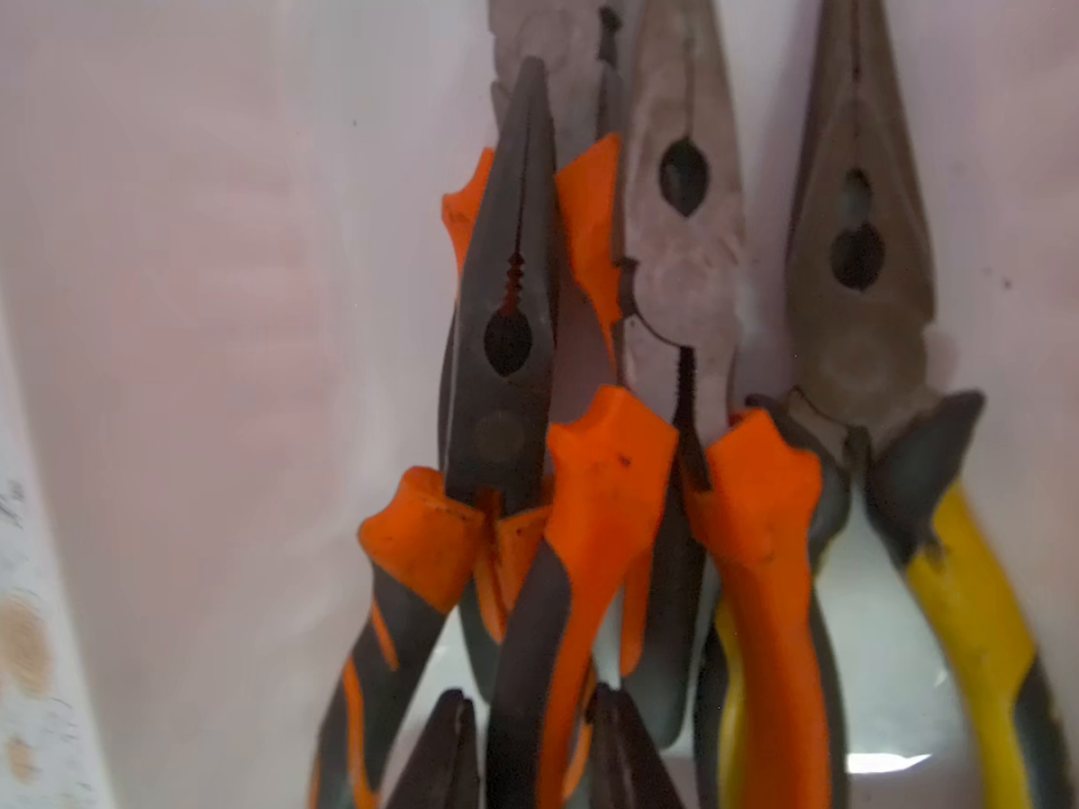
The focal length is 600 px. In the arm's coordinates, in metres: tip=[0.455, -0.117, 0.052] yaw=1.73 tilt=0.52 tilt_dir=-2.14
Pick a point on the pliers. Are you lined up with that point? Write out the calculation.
Pliers: at (864, 405)
Spot straight below the gripper: (553, 711)
Error right in the image ≈ 0.043 m
Error up in the image ≈ 0.045 m
Image right, in the arm's axes = (cos(yaw), sin(yaw)) = (cos(1.73), sin(1.73)) = (-0.159, 0.987)
Image up, in the arm's axes = (-sin(yaw), cos(yaw)) = (-0.987, -0.159)
Move = error right × image right + error up × image up = 0.043 × (-0.159, 0.987) + 0.045 × (-0.987, -0.159) = (-0.051, 0.035) m
Target = tip + move = (0.455, -0.117) + (-0.051, 0.035) = (0.404, -0.082) m
Length of the move = √((-0.051)² + 0.035²) = 0.062 m
Lined up (within 0.02 m)? 0.062 ≥ 0.02, so no
